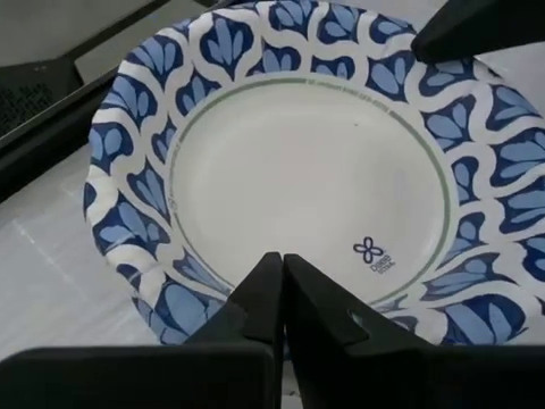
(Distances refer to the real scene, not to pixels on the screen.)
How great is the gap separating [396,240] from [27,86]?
69.7 cm

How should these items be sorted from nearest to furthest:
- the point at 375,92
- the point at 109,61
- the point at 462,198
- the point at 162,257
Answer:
the point at 162,257 → the point at 462,198 → the point at 375,92 → the point at 109,61

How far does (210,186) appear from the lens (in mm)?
171

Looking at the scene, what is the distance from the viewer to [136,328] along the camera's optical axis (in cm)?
15.2

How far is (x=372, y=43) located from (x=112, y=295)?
0.180 m

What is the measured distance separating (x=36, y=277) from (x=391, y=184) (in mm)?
173

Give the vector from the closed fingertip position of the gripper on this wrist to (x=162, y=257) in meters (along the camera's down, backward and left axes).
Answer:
(-0.003, -0.005, 0.038)

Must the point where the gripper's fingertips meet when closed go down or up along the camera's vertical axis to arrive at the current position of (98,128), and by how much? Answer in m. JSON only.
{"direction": "up", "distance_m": 0.048}

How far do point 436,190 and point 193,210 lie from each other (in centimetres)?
11.5

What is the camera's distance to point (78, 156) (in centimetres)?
19.5

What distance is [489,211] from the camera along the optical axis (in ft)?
0.509

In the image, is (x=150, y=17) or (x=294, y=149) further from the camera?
(x=150, y=17)

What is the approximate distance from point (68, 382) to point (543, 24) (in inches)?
8.30

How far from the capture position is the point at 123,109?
142 millimetres

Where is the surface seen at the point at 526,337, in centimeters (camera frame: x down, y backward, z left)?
(5.7, -16.2, -10.7)

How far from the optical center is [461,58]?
18.0 cm

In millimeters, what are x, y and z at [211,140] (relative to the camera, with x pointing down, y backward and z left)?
(-32, -183, 31)

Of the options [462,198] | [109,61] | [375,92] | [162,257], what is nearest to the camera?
[162,257]

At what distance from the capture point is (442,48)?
0.574ft

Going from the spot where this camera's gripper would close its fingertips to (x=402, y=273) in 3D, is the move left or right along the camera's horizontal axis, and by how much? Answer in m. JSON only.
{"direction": "right", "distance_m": 0.052}

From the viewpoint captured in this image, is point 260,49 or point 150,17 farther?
point 150,17

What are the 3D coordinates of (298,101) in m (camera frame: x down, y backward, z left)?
(-0.056, -0.203, -0.014)

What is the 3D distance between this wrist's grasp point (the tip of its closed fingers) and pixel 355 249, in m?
0.065

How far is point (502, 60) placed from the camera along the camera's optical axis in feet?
0.848

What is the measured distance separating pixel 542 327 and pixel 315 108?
0.146 metres

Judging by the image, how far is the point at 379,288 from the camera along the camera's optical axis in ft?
0.505

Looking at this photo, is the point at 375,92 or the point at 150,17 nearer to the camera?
the point at 375,92
